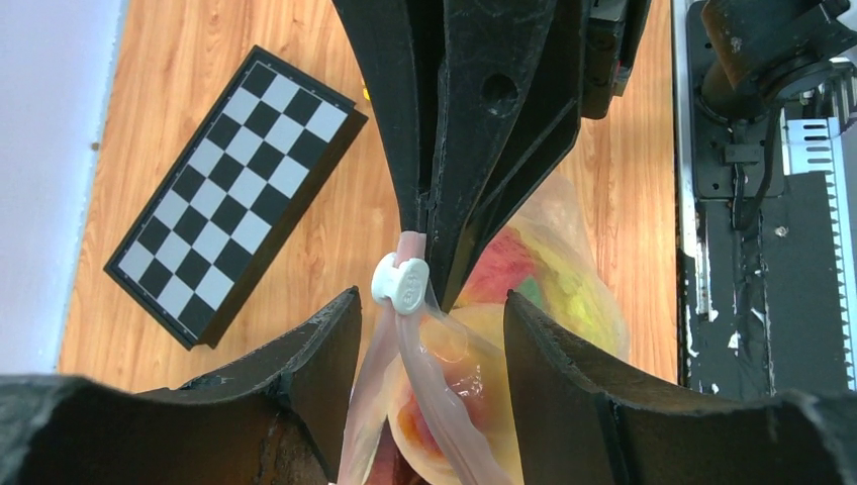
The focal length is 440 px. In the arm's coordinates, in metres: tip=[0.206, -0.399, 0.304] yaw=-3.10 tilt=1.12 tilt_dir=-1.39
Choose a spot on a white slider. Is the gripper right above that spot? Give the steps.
White slider: at (400, 283)
Going straight down, the gripper lands at: (432, 297)
Gap right in the image: about 0.001 m
Gap up in the image: about 0.001 m
Image right, in the arm's axes = (cos(yaw), sin(yaw)) = (cos(-3.10), sin(-3.10)) = (-0.999, -0.042)
Image up, in the arm's axes = (-sin(yaw), cos(yaw)) = (0.042, -0.999)
Move = gap right * image right + gap up * image up = 0.001 * (-0.999, -0.042) + 0.001 * (0.042, -0.999) = (-0.001, -0.001) m
Goal = tip + move = (0.206, -0.399) + (-0.001, -0.001) = (0.205, -0.400) m
Length of the move = sqrt((-0.001)^2 + (-0.001)^2) = 0.001 m
Lined up (within 0.02 m)? 0.001 < 0.02, so yes
